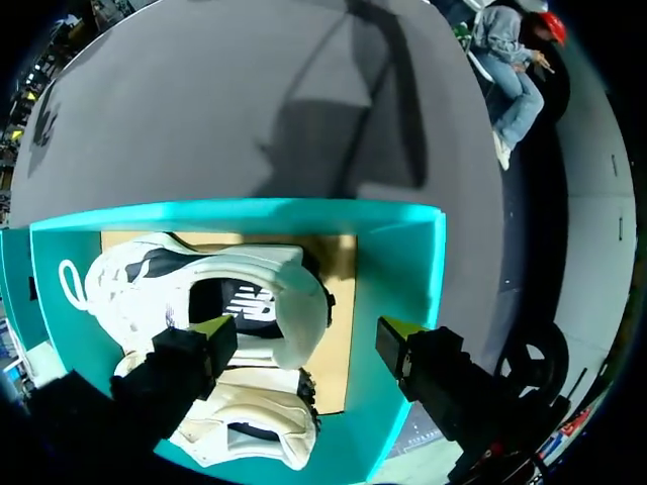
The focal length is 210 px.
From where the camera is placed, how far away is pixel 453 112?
0.787ft

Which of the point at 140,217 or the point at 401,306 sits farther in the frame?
the point at 401,306

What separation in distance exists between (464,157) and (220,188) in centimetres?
33.6

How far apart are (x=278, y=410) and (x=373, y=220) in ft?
0.65

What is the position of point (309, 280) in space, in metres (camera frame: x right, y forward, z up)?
(-0.005, 0.143, -0.026)

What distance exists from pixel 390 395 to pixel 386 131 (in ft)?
0.91

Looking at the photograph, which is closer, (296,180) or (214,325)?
(214,325)

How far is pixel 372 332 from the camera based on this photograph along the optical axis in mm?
179

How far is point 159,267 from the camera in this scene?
13.2 centimetres

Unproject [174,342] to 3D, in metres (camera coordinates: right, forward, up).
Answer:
(-0.053, 0.060, -0.037)

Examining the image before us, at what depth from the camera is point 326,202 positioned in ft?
0.29

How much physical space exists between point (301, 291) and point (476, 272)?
293 mm

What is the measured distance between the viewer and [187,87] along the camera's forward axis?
19.4 cm

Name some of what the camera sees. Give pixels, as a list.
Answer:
- shoe [192,288]

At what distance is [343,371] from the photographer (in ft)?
0.79

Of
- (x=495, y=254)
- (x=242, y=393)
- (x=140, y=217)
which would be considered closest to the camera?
(x=140, y=217)

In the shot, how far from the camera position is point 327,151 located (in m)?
0.22

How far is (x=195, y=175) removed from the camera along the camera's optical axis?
209 millimetres
